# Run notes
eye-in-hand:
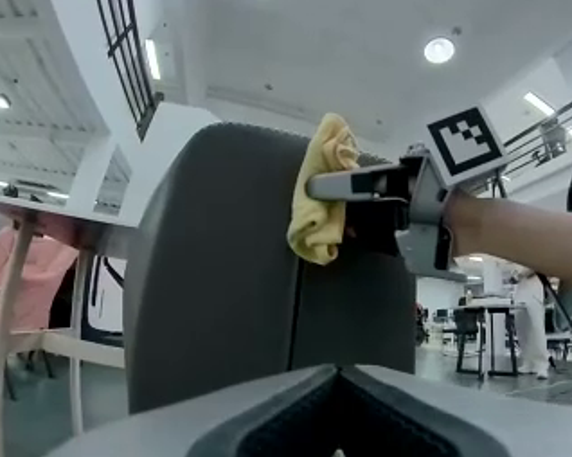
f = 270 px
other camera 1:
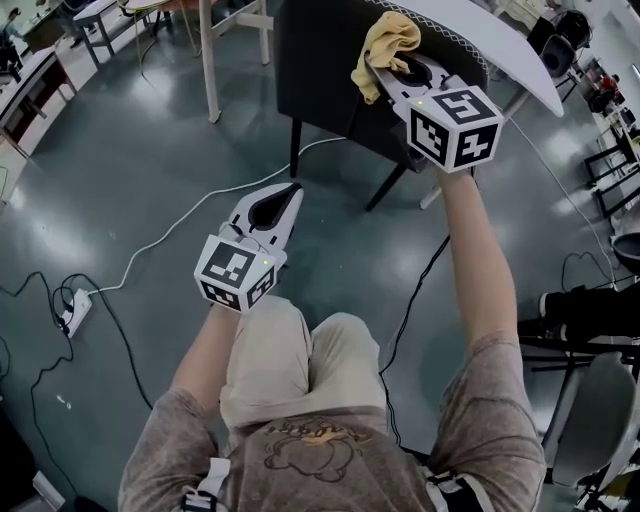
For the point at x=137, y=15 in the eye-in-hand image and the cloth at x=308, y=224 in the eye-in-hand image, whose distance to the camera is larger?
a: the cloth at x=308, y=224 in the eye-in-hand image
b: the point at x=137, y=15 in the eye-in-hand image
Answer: b
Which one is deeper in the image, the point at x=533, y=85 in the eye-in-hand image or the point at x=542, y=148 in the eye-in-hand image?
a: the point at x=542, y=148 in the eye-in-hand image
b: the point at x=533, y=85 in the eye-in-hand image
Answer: b
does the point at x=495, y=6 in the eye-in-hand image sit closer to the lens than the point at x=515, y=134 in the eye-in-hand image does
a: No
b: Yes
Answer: b
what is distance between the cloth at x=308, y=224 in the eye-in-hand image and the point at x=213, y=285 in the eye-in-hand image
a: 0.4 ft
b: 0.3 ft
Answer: a
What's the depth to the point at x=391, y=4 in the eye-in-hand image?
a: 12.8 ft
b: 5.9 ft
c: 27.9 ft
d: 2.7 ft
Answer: a
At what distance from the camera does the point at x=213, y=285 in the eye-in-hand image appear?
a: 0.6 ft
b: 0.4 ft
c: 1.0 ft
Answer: c
